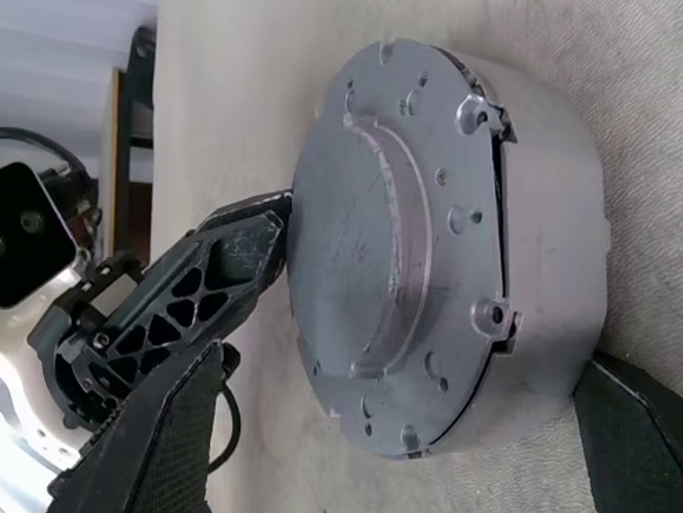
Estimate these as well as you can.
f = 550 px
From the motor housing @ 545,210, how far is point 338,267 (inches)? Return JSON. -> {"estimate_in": 2.0}
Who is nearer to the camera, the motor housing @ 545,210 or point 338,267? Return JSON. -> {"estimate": "motor housing @ 545,210"}
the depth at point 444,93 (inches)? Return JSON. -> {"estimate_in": 3.5}
